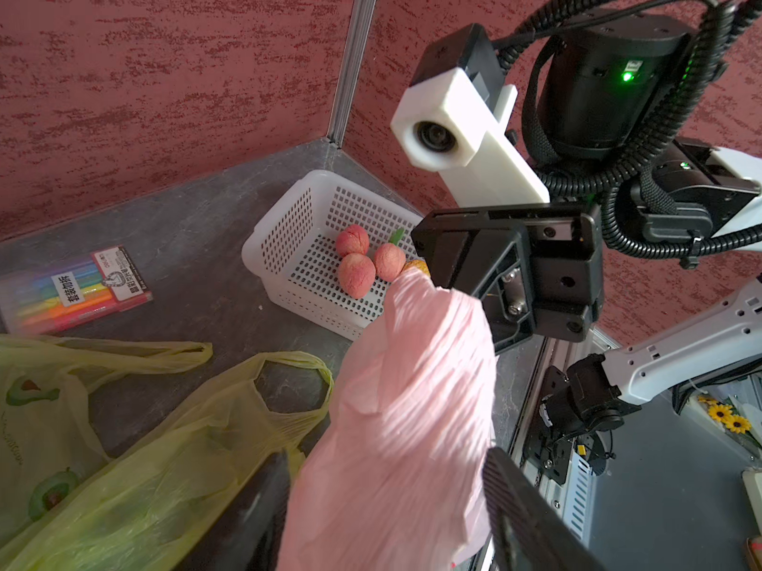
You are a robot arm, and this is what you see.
Moving the bag at x=134, y=518 over to the peach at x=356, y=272 requires a horizontal shift in the frame to the right.
Pushing the peach to the bag at x=134, y=518 moves it, in depth from the camera, closer
the on-screen vertical direction for getting the bag at x=134, y=518 to the peach is up
